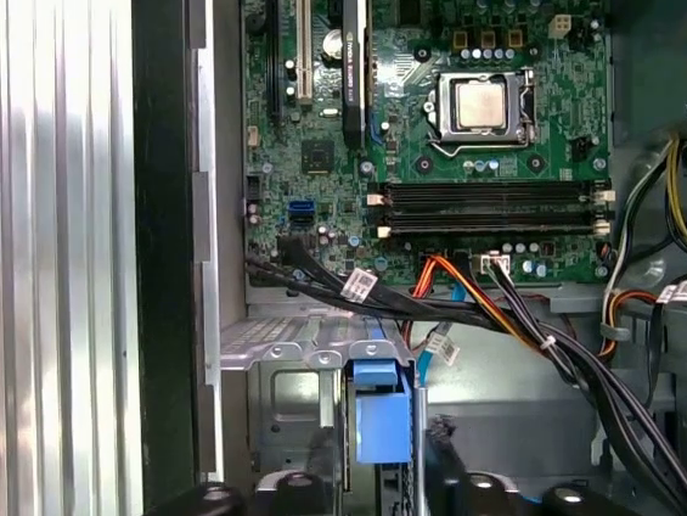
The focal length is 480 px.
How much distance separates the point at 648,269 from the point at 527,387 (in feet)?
0.383

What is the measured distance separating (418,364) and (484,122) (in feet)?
0.534

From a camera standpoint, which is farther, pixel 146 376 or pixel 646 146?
pixel 646 146

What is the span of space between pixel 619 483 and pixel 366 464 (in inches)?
9.24

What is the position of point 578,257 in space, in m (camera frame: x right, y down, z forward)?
(0.158, 0.000, 0.320)

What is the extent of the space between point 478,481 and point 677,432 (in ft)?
0.971

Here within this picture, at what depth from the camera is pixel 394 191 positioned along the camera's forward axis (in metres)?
0.314

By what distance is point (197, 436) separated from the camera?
0.170m

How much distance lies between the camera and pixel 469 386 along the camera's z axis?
0.340 m

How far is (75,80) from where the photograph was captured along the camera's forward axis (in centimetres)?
34.3

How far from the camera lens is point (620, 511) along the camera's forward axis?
97mm

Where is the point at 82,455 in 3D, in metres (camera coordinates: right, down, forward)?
(-0.188, 0.142, 0.345)

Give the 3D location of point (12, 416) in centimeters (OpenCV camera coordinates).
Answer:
(-23.6, 11.4, 34.5)

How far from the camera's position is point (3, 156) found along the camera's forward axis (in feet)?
1.129

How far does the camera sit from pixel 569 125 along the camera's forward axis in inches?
12.55

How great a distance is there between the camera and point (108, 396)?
0.344 m

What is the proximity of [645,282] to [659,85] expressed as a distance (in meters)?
0.128

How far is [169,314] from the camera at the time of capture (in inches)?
6.56

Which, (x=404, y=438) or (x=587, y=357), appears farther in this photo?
(x=587, y=357)

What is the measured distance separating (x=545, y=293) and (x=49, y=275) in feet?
1.145

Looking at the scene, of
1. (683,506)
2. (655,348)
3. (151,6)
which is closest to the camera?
(151,6)

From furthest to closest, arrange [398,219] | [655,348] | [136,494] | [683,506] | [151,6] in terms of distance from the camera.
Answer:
[136,494] → [398,219] → [655,348] → [683,506] → [151,6]

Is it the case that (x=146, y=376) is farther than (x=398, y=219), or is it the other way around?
(x=398, y=219)
